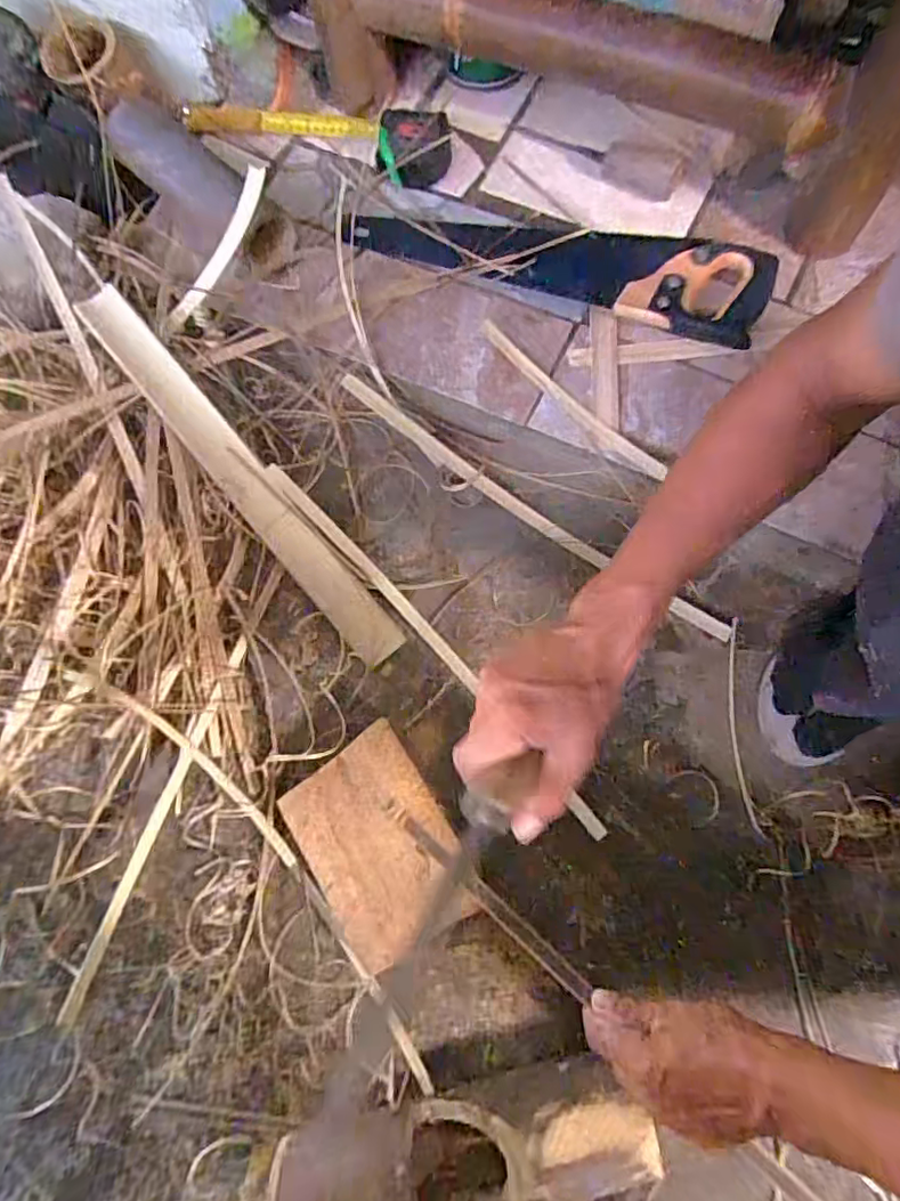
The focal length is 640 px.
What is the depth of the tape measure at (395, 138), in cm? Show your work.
Opposite edges: (186, 125), (451, 133)
Actual span ≈ 30.1 cm
Apparent span = √((451 - 186)² + (133 - 125)²) = 265 px
Depth = focal length × actual span / apparent span = 640 × 30.1 / 265 = 72.7 cm
